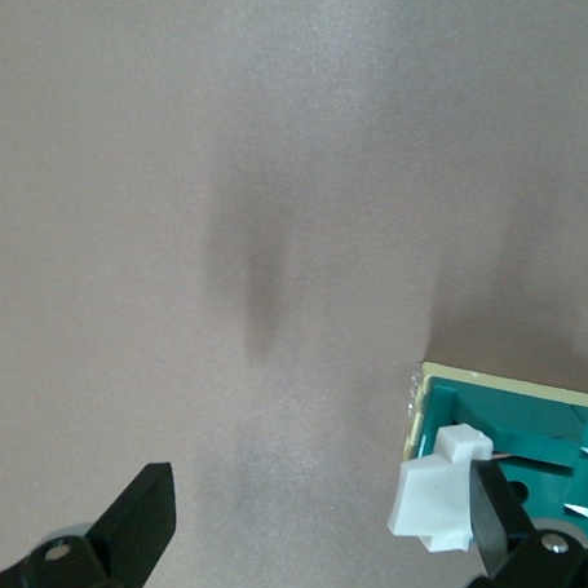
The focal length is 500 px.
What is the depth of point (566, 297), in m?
0.188
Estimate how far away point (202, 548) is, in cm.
21.6
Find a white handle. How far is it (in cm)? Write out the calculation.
Location: (436, 499)
Edges: (426, 548), (455, 425)
Span in the image = √((455 − 426)² + (548 − 425)²) = 126 px
True span ≈ 4.0 cm
Distance from the camera = focal length × true span / span in the image = 500 × 4.0 / 126 = 15.9 cm
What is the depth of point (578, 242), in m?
0.185
